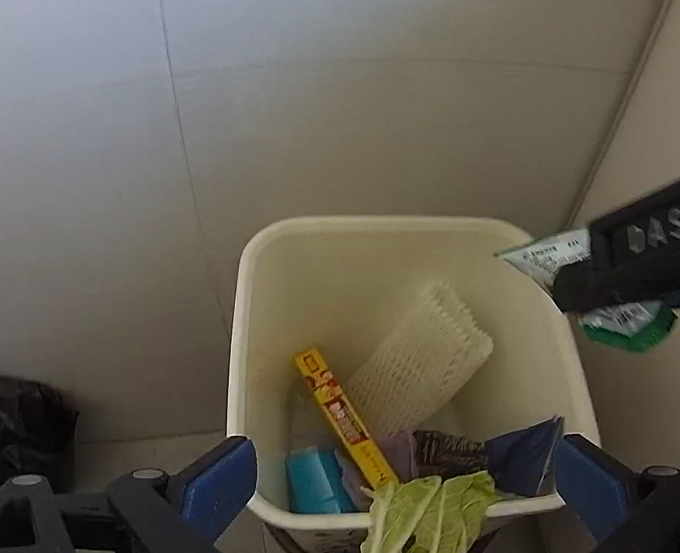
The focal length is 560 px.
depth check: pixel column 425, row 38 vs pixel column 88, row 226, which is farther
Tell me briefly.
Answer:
Pixel column 88, row 226 is the farther one.
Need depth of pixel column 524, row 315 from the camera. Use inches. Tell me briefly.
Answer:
Roughly 13.3 in from the viewpoint.
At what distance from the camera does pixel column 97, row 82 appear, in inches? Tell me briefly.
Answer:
Approximately 12.2 in.
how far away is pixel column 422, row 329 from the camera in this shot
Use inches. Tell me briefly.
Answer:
16.0 in from the camera.
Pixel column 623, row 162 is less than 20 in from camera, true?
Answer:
Yes.
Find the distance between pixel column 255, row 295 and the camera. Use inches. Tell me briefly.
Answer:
It's about 15.1 in away.
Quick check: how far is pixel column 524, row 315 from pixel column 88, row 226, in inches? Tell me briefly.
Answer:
~13.1 in
